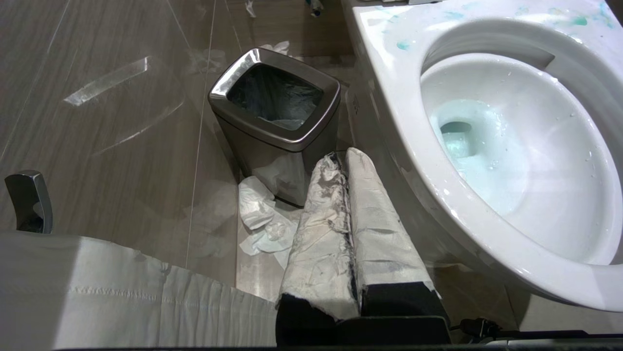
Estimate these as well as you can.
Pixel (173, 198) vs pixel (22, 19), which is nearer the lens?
Pixel (22, 19)
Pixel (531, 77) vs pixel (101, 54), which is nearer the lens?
Pixel (101, 54)
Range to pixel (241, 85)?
67.8 cm
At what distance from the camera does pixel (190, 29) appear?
62.0 cm
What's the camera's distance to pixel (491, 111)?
61.4 cm
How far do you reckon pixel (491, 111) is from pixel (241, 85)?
50.8 cm
